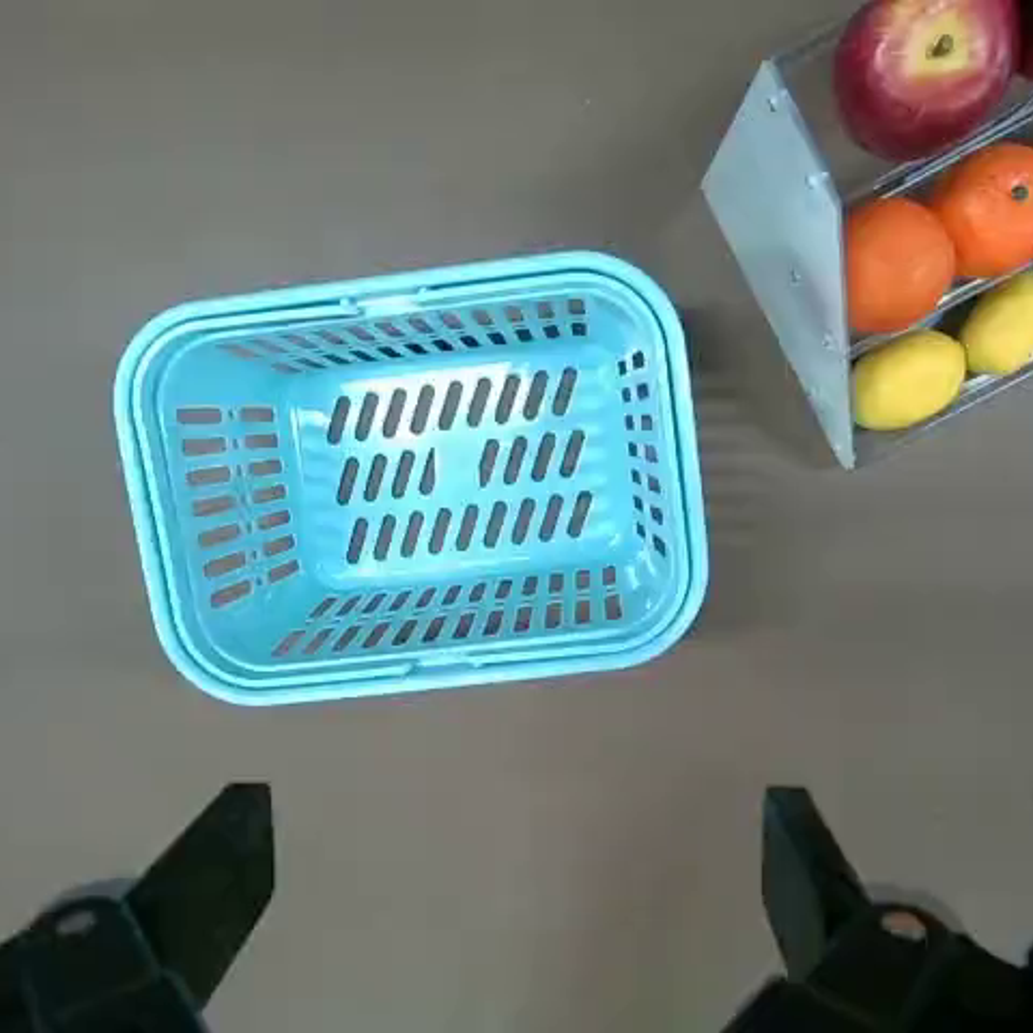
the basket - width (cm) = 32.1
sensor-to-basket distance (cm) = 45.5
